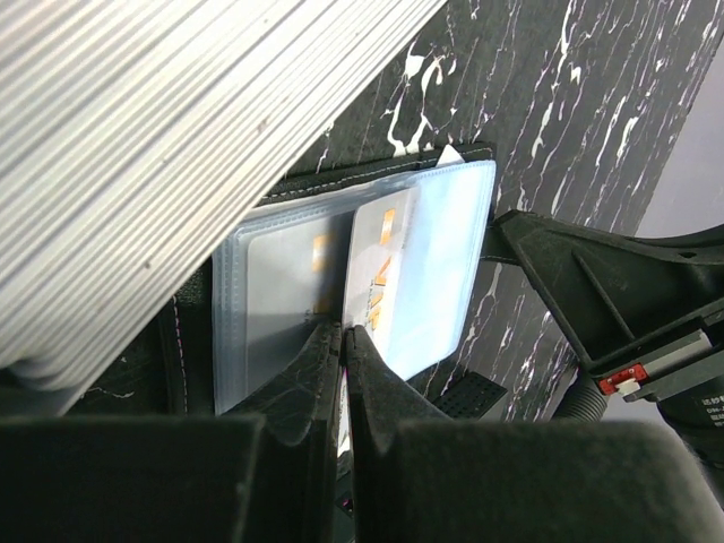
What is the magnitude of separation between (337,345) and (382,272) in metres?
0.04

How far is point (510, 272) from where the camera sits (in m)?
0.30

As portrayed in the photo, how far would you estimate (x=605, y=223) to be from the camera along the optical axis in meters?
0.45

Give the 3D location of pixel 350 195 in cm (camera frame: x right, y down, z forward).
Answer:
(-0.4, -2.3, 15.1)

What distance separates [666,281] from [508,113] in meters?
0.10

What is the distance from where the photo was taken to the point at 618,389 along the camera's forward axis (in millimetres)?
218

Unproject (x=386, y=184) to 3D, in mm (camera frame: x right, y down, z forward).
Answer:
(8, -28, 161)

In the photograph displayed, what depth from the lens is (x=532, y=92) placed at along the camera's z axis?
0.766ft

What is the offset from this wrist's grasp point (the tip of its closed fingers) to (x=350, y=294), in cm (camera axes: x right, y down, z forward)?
(0.2, -1.1, 1.2)

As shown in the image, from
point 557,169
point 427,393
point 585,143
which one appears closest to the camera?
point 427,393

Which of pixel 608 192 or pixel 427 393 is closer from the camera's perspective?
pixel 427 393

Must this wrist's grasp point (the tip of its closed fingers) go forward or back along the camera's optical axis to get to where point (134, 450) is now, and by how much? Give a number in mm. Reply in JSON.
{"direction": "back", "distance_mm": 117}

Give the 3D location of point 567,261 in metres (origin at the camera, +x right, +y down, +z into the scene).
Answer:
(0.095, -0.004, 0.229)

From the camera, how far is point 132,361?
11.6cm

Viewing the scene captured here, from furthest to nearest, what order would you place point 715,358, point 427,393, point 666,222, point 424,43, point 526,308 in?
point 666,222
point 526,308
point 427,393
point 715,358
point 424,43

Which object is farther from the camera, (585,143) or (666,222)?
(666,222)

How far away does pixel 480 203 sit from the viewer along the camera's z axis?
209 millimetres

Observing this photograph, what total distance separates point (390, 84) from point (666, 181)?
589 mm

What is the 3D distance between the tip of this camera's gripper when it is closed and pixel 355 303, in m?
0.02

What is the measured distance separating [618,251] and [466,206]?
7.8cm

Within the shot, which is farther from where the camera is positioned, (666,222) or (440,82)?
(666,222)

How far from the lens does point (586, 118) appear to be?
0.31 metres

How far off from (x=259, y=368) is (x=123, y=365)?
1.60 inches

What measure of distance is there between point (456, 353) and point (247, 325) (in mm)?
169

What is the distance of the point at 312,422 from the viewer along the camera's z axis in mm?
76

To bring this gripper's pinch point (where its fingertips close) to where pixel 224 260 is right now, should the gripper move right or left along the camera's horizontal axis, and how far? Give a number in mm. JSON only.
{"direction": "left", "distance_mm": 29}

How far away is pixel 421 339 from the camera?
214mm
